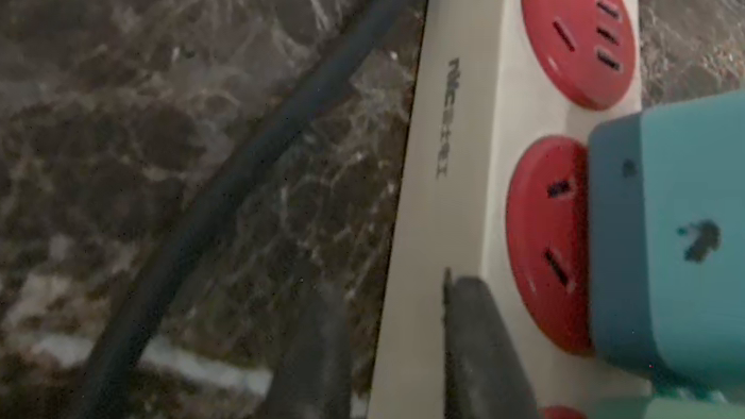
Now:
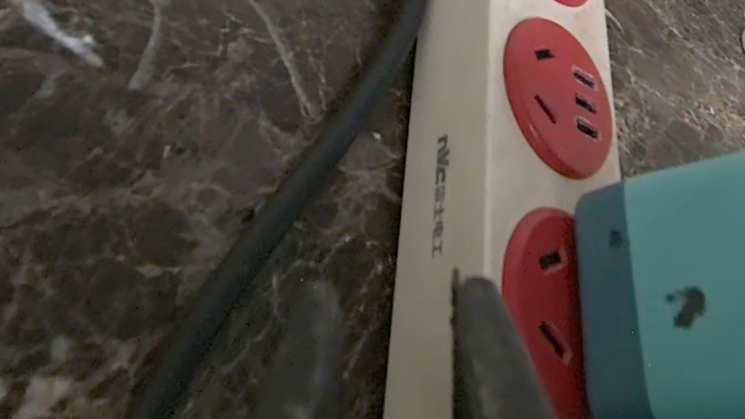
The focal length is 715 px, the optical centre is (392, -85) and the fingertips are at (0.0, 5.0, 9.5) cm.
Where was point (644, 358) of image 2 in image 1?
[651, 290]
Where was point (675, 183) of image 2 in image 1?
[698, 114]
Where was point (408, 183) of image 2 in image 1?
[418, 104]
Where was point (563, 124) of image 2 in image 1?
[582, 54]
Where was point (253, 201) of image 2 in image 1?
[263, 112]
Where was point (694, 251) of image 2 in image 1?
[713, 183]
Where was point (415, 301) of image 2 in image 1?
[416, 221]
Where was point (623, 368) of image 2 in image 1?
[628, 299]
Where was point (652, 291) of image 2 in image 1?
[663, 223]
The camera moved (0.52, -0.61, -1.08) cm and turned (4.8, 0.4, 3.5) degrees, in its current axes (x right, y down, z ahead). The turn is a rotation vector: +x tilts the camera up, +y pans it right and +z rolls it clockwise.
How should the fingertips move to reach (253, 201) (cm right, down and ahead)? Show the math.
Same point in image 1: (263, 112)
Lens distortion: small
With the camera's turn undone = (263, 112) rotated by (-4.8, -0.4, -3.5) degrees = (269, 186)
Disparity in x = 269 - 253 = 16 px
Pixels from centre = 269 - 392 = -123 px
Depth = (focal length * move right - pixels from centre * move ahead) / disparity = (715 * 0.52 - (-123) * (-1.08)) / 16 = (371.8 - 132.84) / 16 = 238.96 / 16 = 14.9 cm
Right of the camera: about -2.9 cm
Down from the camera: about 5.6 cm
Offset = (right, down, depth) - fingertips = (-2.9, 5.6, 14.9) - (0.0, 5.0, 9.5) = (-2.9, 0.6, 5.4) cm
Would closing now pinch that exact spot? no
